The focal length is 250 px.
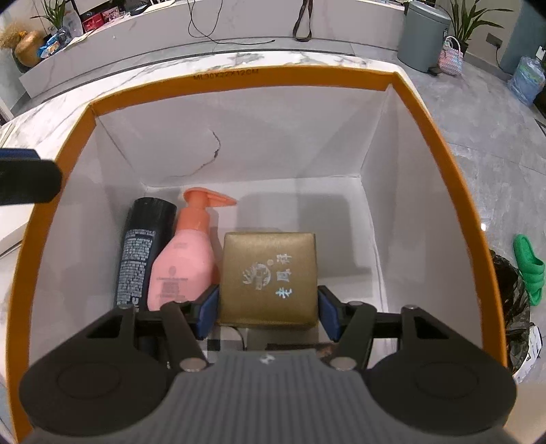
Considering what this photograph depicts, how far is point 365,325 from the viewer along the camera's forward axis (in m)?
0.078

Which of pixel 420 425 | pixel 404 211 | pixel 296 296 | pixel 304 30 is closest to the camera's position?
pixel 420 425

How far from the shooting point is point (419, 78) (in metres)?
1.015

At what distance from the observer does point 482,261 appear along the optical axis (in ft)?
0.241

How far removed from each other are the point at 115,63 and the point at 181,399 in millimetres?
2067

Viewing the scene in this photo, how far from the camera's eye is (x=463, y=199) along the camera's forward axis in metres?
0.085

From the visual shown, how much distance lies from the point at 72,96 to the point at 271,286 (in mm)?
592

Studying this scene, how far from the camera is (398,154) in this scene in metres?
0.143

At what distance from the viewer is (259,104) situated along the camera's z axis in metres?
0.151

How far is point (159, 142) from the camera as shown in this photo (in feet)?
0.576

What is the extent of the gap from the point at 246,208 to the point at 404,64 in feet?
4.872

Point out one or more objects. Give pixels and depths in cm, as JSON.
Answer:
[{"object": "gold box", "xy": [268, 277], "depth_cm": 12.9}, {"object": "pump bottle", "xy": [186, 256], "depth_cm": 15.7}]

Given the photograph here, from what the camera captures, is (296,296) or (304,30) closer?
(296,296)

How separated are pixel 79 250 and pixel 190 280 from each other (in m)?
0.080

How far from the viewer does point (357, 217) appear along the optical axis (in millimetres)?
206

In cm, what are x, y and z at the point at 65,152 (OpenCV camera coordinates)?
(-12.8, -4.8, 11.6)

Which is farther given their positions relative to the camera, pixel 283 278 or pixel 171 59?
pixel 171 59

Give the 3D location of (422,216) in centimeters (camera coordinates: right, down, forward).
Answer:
(8.2, -0.7, 12.1)
